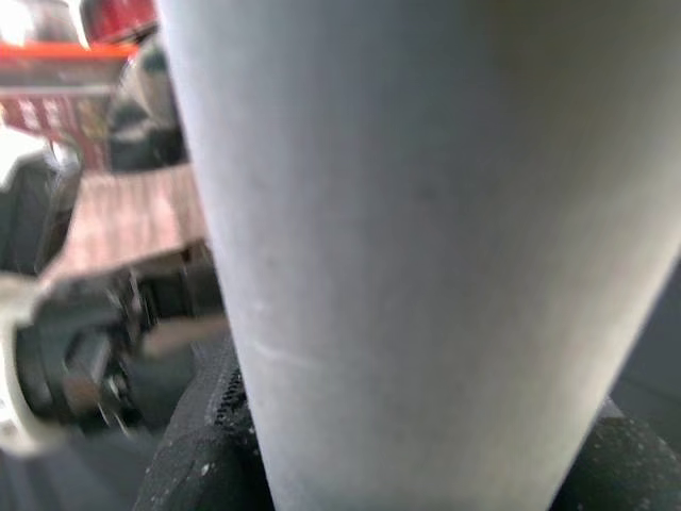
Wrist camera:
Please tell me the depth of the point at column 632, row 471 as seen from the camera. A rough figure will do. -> Approx. 6 cm.
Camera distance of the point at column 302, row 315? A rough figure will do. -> Approx. 5 cm.
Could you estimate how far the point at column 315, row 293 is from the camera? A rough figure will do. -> Approx. 5 cm.
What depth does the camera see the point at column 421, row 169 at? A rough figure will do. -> Approx. 4 cm.
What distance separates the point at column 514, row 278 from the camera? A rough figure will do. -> Approx. 5 cm.
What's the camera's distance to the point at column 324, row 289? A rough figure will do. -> Approx. 5 cm.
